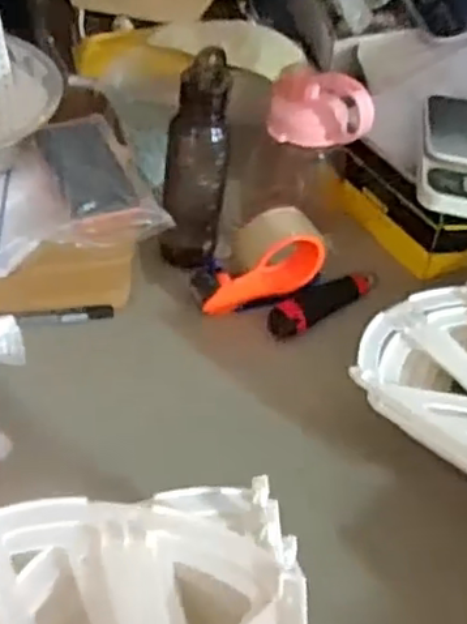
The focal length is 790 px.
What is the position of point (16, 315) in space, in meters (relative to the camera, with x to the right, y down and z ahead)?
(-0.227, 0.004, 0.800)

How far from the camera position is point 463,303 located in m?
0.849

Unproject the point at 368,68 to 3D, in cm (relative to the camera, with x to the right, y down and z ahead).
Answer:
(17.2, -31.7, 105.5)

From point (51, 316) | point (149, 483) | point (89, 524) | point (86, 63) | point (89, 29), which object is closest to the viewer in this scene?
point (89, 524)

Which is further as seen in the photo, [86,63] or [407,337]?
[86,63]

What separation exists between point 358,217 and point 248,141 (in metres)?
0.158

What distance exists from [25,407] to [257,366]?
23.8 centimetres

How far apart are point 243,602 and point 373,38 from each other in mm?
792

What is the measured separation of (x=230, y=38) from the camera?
3.411ft

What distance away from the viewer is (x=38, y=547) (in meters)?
0.505

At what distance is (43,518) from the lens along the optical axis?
51.9 centimetres

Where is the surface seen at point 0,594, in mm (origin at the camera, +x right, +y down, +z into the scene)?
(-142, 172, 465)

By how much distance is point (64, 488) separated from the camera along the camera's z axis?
703mm

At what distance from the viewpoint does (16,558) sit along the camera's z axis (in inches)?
19.43

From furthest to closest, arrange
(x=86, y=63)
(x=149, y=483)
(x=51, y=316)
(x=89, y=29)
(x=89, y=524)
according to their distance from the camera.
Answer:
(x=89, y=29)
(x=86, y=63)
(x=51, y=316)
(x=149, y=483)
(x=89, y=524)

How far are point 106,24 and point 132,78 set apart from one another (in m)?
0.168

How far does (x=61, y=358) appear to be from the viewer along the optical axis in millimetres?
790

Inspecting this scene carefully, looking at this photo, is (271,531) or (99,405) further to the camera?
(99,405)

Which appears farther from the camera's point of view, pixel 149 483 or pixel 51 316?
pixel 51 316

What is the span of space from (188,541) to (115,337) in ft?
1.080

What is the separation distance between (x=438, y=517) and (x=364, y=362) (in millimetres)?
154

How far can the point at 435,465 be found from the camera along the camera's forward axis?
74.5cm

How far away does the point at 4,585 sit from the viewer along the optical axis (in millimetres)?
472
